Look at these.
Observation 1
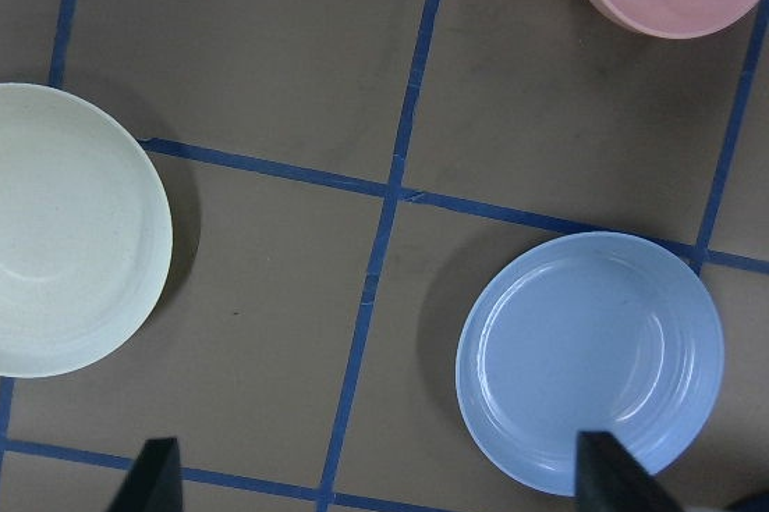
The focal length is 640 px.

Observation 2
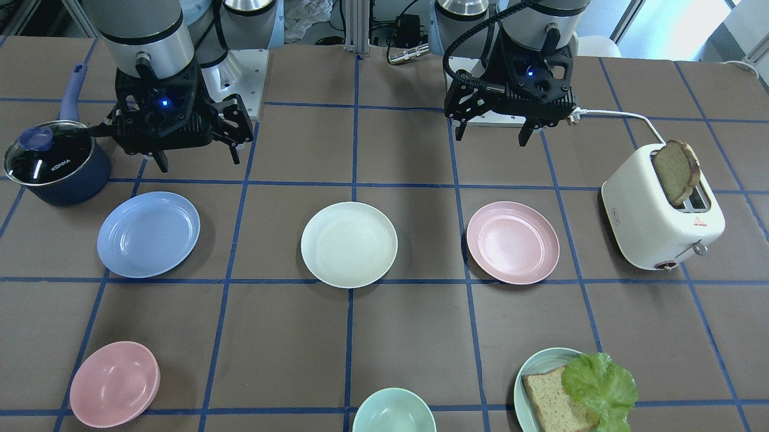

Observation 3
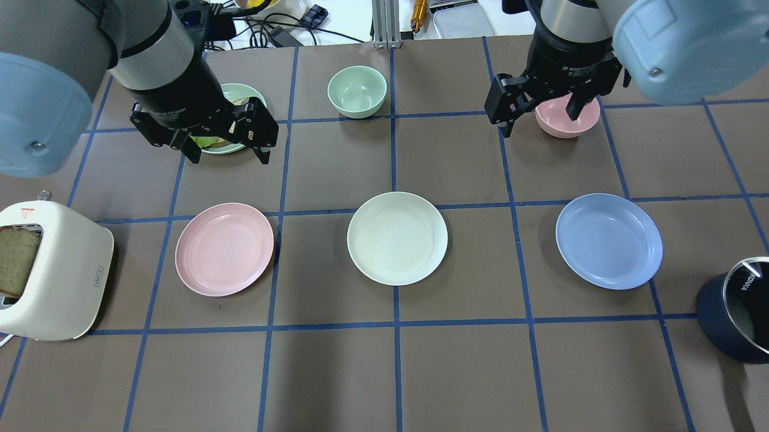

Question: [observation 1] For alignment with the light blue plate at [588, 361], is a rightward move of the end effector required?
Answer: yes

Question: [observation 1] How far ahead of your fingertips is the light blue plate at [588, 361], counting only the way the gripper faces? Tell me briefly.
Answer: Something like 32.4 centimeters.

